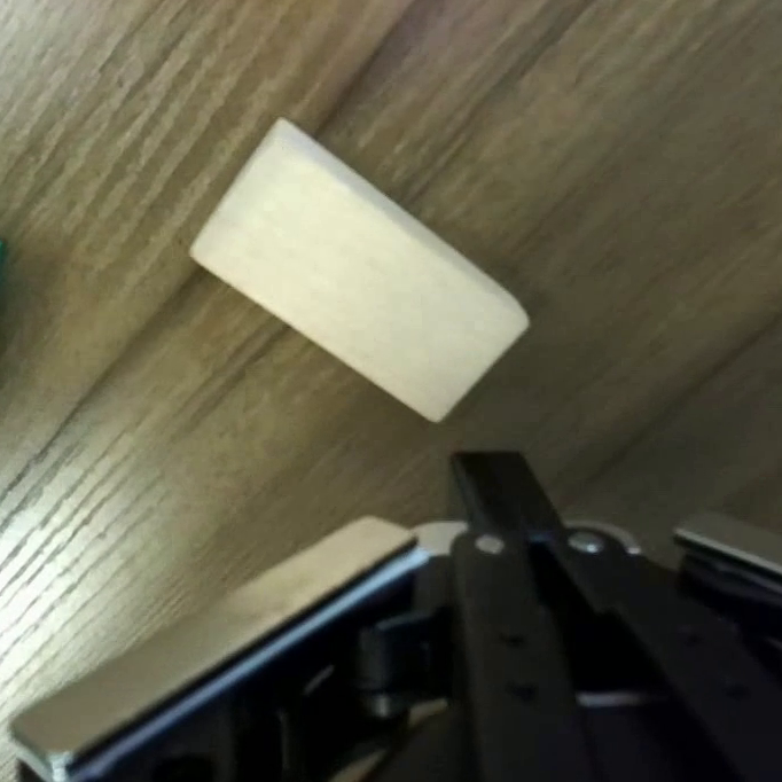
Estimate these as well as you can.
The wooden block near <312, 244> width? About 3.0 cm, judging by the image.
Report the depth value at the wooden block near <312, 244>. It's about 15.4 cm away.
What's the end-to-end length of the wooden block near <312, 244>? Approximately 5.9 cm.
